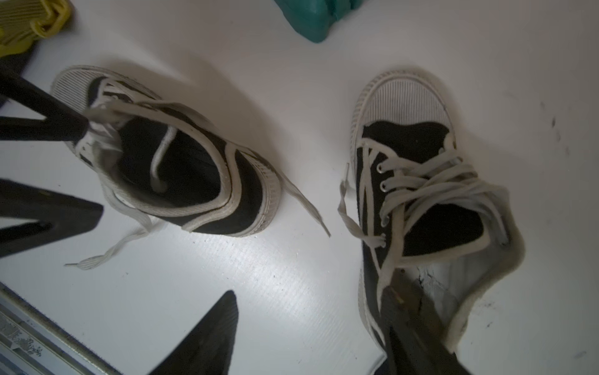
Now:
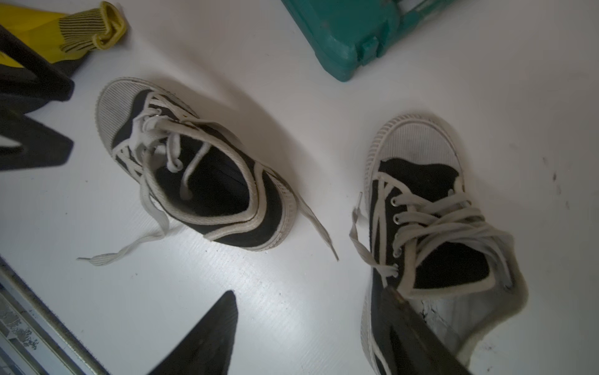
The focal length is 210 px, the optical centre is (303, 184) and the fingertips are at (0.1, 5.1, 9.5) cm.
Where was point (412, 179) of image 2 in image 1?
[399, 142]
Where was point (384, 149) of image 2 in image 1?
[367, 113]
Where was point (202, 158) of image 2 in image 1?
[169, 145]
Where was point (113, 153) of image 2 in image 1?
[76, 152]
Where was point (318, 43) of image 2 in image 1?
[285, 1]
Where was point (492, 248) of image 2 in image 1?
[485, 205]
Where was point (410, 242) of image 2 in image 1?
[397, 209]
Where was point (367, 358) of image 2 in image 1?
[366, 328]
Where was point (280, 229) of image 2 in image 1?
[263, 212]
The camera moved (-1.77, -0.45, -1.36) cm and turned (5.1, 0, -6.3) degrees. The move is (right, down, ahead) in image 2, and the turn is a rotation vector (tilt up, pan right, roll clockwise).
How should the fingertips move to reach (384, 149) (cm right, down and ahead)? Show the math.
In image 1: (367, 113)
Lens distortion: small, but non-square pixels can throw off triangulation
Estimated depth ~ 20.6 cm
Right of the camera ~ 8.0 cm
Down from the camera ~ -3.1 cm
From the fingertips = (right, down, depth) - fingertips = (8.0, -3.1, 20.6) - (0.1, 5.1, 9.5) = (7.9, -8.2, 11.1) cm
Is that point where the fingertips would close? no
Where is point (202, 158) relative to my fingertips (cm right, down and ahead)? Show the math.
In image 1: (169, 145)
Lens distortion: small
With the camera's turn undone = (169, 145) rotated by (-5.1, 0, 6.3) degrees = (175, 150)
Shift in x = 175 - 202 = -27 px
Pixels from centre = 175 - 303 = -128 px
Depth = (focal length * move right - pixels from centre * move ahead) / shift = (210 * (-1.77) - (-128) * (-1.36)) / (-27) = (-371.7 - 174.08) / (-27) = -545.78 / (-27) = 20.2 cm
Right of the camera ~ -9.8 cm
Down from the camera ~ -2.3 cm
From the fingertips = (right, down, depth) - fingertips = (-9.8, -2.3, 20.2) - (0.1, 5.1, 9.5) = (-9.9, -7.4, 10.7) cm
Is that point where the fingertips would close? no
